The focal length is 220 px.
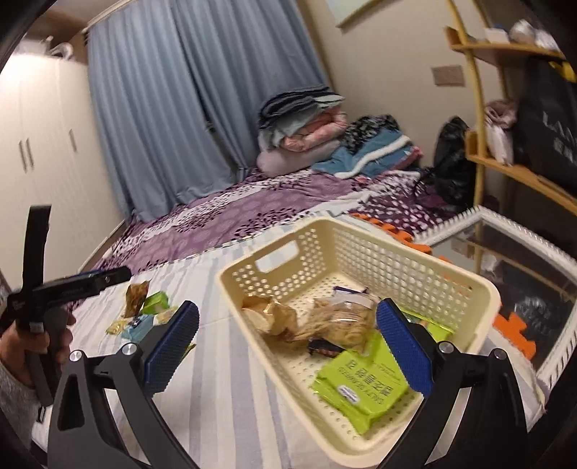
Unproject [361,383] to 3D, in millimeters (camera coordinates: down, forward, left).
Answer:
(138, 168, -69)

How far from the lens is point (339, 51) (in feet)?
3.790

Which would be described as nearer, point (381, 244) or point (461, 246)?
point (381, 244)

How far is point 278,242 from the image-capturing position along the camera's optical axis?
1.076ft

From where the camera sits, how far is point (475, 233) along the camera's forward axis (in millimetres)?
359

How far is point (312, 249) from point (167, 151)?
1513 mm

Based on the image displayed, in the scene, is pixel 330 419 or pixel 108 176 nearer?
pixel 330 419

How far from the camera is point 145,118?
3.970ft

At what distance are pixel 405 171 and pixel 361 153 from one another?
0.263 meters

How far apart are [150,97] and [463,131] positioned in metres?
1.842

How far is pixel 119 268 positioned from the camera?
0.632ft

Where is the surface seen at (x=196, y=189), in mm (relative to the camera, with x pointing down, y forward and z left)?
(-361, 1542, 684)

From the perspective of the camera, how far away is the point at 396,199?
763 millimetres

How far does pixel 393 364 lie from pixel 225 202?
125.0 centimetres

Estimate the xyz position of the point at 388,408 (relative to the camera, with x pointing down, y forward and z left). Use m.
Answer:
(0.148, 0.135, -0.087)

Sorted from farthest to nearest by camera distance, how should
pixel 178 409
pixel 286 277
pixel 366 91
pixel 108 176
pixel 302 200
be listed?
1. pixel 108 176
2. pixel 366 91
3. pixel 302 200
4. pixel 286 277
5. pixel 178 409

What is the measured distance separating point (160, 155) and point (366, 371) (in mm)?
1727

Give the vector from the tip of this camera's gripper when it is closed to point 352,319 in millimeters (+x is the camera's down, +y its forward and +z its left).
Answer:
(48, 83, -66)

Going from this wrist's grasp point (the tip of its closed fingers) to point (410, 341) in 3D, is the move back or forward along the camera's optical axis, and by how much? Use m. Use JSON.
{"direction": "back", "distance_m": 0.056}

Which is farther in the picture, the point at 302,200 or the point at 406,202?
the point at 302,200

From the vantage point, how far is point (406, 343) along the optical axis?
76 millimetres

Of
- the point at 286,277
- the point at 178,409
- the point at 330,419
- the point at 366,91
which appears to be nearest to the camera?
the point at 330,419

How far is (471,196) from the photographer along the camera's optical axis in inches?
21.40

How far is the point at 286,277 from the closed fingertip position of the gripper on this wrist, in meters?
0.215

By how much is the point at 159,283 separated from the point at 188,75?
1.407m

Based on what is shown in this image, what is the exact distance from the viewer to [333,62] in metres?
1.294

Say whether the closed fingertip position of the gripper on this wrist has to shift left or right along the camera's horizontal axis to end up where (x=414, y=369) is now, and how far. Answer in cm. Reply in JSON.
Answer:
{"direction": "right", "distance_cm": 4.9}
